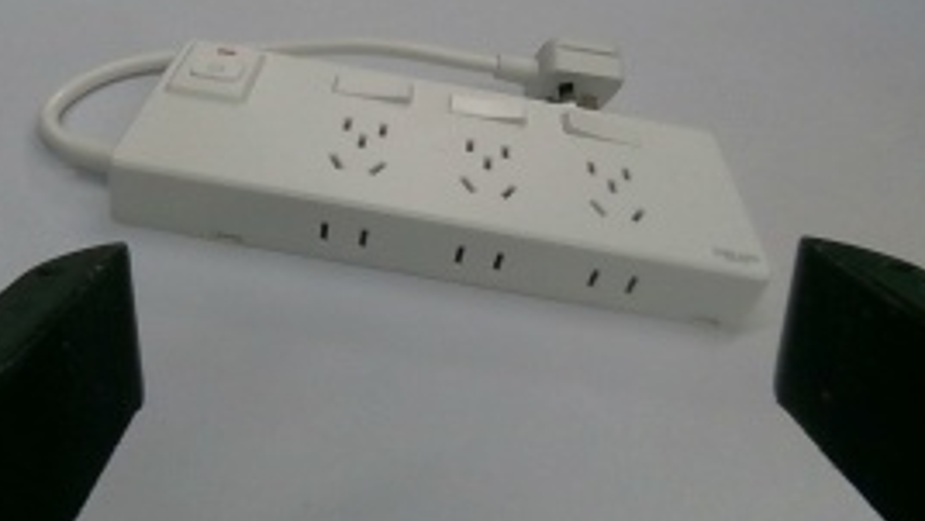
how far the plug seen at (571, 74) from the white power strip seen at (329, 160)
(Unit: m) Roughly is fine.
0.12 metres or so.

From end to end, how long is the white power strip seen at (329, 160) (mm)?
Roughly 208 millimetres at its longest.

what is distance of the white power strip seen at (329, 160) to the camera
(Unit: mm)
245 millimetres from the camera.

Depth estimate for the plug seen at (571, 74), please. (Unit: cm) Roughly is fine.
Estimated at 31 centimetres.

